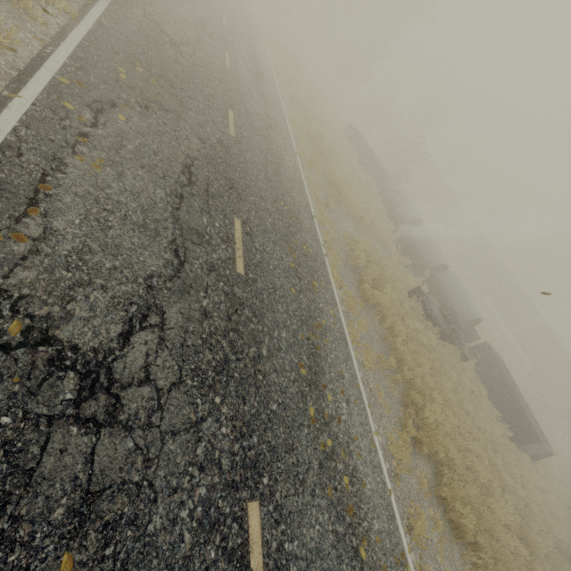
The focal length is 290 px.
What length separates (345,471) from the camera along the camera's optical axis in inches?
194

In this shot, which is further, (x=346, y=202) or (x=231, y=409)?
(x=346, y=202)

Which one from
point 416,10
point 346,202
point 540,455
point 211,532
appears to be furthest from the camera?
point 416,10

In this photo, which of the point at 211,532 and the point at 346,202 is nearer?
the point at 211,532

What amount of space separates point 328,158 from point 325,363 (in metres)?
13.6

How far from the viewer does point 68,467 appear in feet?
8.16

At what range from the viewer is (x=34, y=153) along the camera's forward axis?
12.3 feet

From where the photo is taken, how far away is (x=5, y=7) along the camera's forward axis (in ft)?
15.9

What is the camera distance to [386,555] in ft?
15.4

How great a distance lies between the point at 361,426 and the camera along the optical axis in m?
5.98

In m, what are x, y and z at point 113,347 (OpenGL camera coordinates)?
(-1.94, -0.70, -3.22)

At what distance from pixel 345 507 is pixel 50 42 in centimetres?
941

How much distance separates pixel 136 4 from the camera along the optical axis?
8.05 metres

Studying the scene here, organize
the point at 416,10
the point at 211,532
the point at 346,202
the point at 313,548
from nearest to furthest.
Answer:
1. the point at 211,532
2. the point at 313,548
3. the point at 346,202
4. the point at 416,10

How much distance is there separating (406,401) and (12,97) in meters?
10.5

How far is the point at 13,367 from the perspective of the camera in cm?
257

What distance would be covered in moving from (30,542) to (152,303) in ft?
7.77

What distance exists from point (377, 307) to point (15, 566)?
10090 millimetres

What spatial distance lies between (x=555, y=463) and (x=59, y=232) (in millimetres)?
29112

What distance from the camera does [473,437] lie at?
36.0ft

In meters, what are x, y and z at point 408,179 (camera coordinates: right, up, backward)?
(12.27, 10.57, -28.55)

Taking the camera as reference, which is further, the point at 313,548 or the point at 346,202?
the point at 346,202

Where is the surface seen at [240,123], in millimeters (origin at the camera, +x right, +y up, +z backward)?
(-1430, 5140, -9062)
